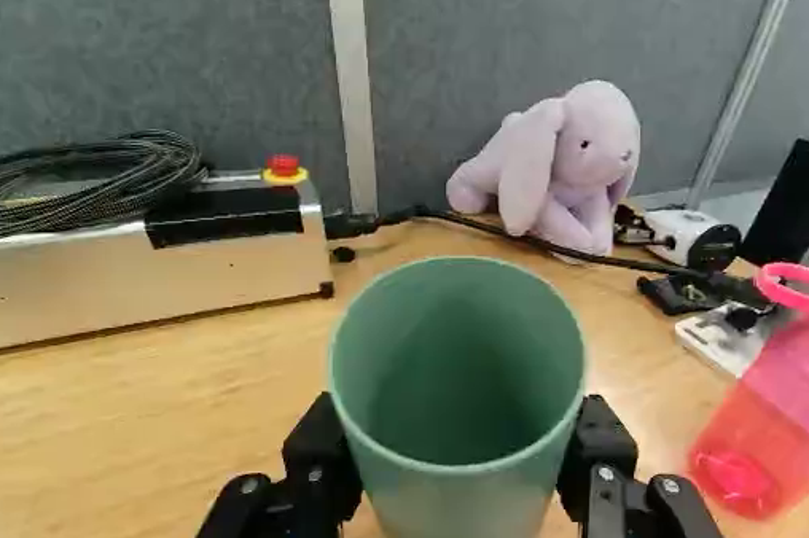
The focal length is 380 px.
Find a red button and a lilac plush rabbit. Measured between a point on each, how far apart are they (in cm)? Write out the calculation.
Red button: pixel (282, 167), depth ≈ 38.8 cm
Lilac plush rabbit: pixel (590, 156), depth ≈ 43.4 cm
Offset in the image plane ≈ 32.9 cm
Depth offset = 43.4 - 38.8 = 4.6 cm
Straight-line distance = √(offset in the image plane² + depth offset²) = √(32.9² + 4.6²) = 33.2 cm
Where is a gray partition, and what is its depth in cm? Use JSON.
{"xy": [147, 31], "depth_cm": 37.8}
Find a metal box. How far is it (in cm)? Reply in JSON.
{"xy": [115, 285], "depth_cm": 31.7}
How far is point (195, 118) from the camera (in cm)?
43.7
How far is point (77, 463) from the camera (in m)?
0.247
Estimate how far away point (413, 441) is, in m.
0.182
